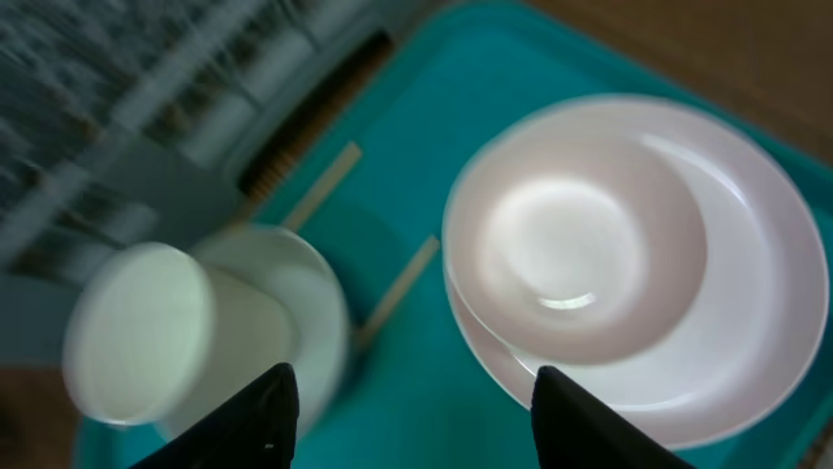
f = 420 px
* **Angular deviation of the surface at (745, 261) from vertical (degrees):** 79 degrees
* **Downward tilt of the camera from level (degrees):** 73 degrees
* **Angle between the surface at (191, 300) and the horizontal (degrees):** 22 degrees
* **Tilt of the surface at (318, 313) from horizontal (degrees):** 10 degrees
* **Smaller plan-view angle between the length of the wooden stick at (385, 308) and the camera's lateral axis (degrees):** 54 degrees
